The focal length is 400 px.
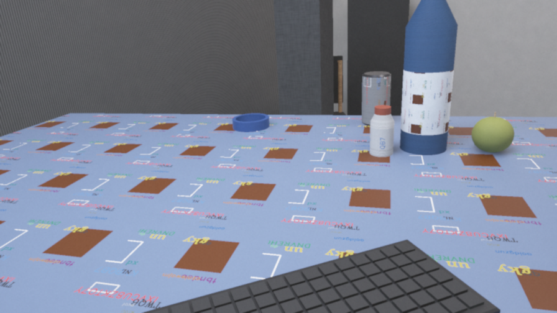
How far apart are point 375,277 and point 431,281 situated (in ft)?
0.174

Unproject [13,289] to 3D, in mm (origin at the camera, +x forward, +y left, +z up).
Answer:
(445, 292, -146)

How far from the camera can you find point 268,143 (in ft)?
2.914

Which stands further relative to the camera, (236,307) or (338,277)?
(338,277)

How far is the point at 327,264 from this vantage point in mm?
428

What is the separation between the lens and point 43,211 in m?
0.627

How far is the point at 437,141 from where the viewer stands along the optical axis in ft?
2.491

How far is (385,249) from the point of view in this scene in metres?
0.448

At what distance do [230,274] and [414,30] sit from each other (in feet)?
1.732

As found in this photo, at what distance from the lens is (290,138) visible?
0.918m

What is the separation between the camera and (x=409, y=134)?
0.773 metres

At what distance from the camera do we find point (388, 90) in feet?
3.112

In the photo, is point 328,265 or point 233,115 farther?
point 233,115

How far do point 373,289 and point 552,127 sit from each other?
2.421ft

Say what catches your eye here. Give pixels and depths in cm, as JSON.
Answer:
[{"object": "can", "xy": [374, 93], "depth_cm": 94.2}, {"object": "bottle", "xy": [382, 131], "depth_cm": 75.6}]

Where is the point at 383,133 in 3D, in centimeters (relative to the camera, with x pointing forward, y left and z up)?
(75.7, -19.6, 4.2)

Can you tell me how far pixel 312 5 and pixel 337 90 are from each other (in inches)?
43.52

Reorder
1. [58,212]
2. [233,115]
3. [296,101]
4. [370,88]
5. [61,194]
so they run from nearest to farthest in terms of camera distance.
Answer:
[58,212]
[61,194]
[370,88]
[233,115]
[296,101]
